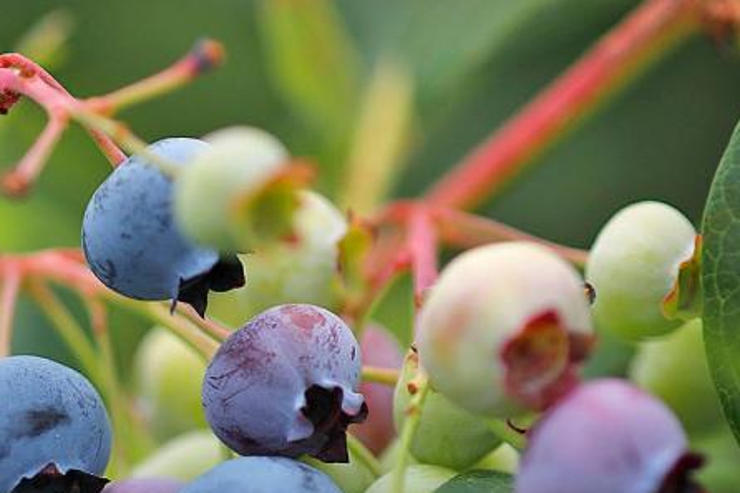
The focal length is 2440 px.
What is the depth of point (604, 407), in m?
0.164
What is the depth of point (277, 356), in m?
0.181
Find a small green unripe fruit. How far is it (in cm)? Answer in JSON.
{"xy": [505, 329], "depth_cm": 16.9}
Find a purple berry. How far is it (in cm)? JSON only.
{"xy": [604, 477], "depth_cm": 16.2}
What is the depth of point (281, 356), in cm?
18.1
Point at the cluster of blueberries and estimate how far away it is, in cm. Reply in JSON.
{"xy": [62, 427], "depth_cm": 18.4}
